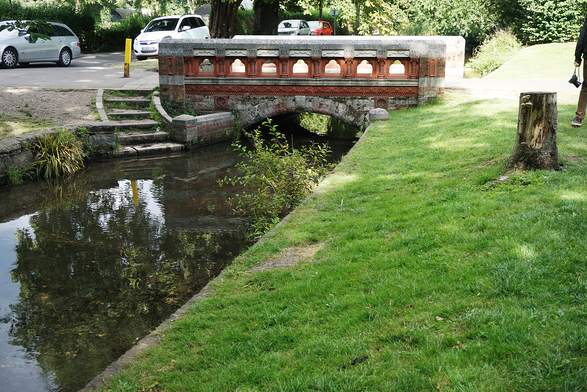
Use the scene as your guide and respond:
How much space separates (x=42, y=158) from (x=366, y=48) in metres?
8.56

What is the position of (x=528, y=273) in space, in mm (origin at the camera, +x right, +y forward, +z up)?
(1715, 3461, -567)

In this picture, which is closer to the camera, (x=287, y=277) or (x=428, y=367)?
(x=428, y=367)

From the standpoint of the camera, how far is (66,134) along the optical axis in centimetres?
1056

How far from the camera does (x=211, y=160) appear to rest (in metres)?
11.9

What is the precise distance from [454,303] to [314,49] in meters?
11.0

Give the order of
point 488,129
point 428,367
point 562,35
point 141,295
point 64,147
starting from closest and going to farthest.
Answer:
1. point 428,367
2. point 141,295
3. point 488,129
4. point 64,147
5. point 562,35

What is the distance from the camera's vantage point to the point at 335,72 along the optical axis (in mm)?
14266

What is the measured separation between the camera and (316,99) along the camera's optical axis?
13.7 m

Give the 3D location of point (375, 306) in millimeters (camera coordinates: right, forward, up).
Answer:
(605, 3506, -818)

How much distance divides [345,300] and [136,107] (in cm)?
1192

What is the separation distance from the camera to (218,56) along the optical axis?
1343 cm

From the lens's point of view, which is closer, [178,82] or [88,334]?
[88,334]

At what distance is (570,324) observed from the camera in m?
2.88

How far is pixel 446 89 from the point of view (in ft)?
45.0

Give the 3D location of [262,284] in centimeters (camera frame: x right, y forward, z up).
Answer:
(-28, 421, -79)

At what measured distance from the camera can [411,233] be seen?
462cm

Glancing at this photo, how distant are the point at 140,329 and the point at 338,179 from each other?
3557 mm

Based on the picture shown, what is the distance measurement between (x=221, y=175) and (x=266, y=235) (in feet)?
18.0

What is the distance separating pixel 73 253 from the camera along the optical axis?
21.3 feet

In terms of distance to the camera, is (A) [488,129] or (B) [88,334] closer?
(B) [88,334]

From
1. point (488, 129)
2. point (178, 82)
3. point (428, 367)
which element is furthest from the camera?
point (178, 82)

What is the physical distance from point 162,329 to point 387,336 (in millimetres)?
1720
